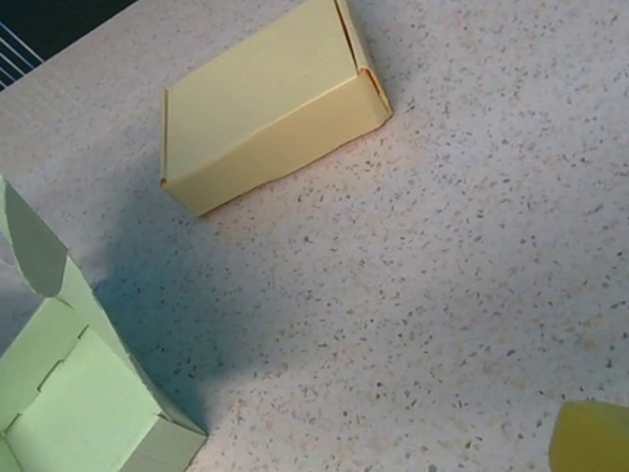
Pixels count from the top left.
Input: Do you know how far the fingertips are from the yellow box at pixel (x=269, y=103)? No need to be exact.
Output: 28 centimetres
Input: Report the distance the green box at pixel (x=71, y=425) lies ahead of the fingertips along the gripper's heading. No need to be exact.
Output: 20 centimetres
Input: how far sideways is the green box at pixel (x=71, y=425) from the tool tip
No need to be exact.
Output: Left: 12 centimetres
